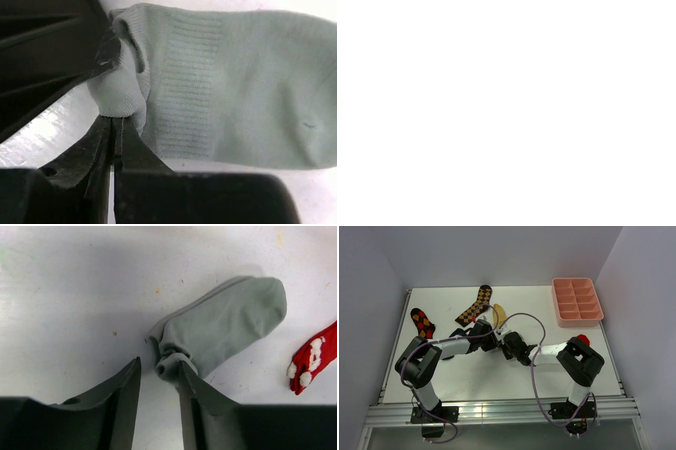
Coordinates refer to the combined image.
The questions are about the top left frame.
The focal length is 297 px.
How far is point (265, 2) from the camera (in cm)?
15.5
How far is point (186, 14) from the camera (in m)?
0.152
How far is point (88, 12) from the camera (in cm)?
10.2
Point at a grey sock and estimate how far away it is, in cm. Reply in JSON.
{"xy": [234, 98], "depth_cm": 15.1}
